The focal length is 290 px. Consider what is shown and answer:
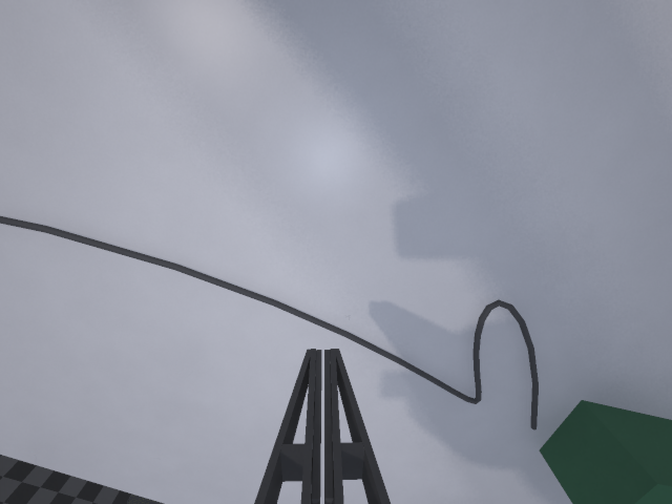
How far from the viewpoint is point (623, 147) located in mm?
124

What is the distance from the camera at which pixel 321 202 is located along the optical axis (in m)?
0.133

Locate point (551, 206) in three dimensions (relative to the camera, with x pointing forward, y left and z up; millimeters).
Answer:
(134, -99, 21)

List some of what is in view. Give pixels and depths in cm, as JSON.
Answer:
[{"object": "block", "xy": [611, 456], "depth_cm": 15.9}]

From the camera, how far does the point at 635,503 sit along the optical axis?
0.476 ft

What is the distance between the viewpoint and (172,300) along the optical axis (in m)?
0.154

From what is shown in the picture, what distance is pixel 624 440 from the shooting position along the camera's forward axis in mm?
159

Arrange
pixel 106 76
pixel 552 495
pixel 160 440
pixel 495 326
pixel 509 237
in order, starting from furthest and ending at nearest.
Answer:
pixel 552 495 > pixel 160 440 > pixel 495 326 > pixel 509 237 > pixel 106 76

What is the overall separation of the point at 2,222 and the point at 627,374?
13.40 inches

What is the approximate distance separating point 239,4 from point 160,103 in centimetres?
4.8

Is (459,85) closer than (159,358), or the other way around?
(459,85)

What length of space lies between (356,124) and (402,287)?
0.267 feet

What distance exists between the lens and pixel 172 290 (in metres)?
0.151

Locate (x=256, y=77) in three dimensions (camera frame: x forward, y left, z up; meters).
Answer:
(0.114, 0.031, 0.068)

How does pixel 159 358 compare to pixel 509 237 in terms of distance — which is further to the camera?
pixel 159 358

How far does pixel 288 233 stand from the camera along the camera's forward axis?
13.9cm

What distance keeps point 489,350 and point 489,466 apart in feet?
0.353

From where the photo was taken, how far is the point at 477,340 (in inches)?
6.30
